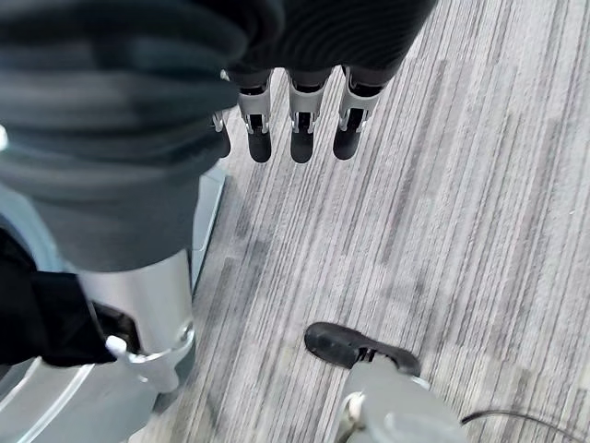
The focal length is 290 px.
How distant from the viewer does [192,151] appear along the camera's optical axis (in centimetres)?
6.0

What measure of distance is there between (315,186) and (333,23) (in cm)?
51.3

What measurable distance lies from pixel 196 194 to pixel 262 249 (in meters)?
0.523

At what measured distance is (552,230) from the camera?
0.433m

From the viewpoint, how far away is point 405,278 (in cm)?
49.1

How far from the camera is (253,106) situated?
0.464 ft

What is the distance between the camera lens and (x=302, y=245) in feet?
1.839

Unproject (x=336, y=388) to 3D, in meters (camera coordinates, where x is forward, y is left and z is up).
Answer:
(0.502, -0.094, -0.263)

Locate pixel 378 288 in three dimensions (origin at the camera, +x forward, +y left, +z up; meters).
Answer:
(0.503, -0.167, -0.092)

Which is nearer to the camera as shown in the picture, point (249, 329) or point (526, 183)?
point (526, 183)

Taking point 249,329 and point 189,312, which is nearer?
point 189,312

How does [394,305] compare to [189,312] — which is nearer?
[189,312]

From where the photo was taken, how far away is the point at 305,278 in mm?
549

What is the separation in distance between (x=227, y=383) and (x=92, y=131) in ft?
2.000

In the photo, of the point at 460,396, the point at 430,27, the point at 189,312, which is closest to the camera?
the point at 189,312

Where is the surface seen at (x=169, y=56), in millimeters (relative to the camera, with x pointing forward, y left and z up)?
(47, 18, 29)

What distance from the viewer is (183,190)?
0.063 meters

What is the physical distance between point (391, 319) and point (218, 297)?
334 mm

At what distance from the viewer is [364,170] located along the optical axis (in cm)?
54.4

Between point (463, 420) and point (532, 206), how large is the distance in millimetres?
339

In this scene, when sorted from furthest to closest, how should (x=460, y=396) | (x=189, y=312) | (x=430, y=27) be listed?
(x=430, y=27), (x=460, y=396), (x=189, y=312)

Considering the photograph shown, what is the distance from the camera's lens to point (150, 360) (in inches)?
3.08

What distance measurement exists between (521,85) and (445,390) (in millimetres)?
505
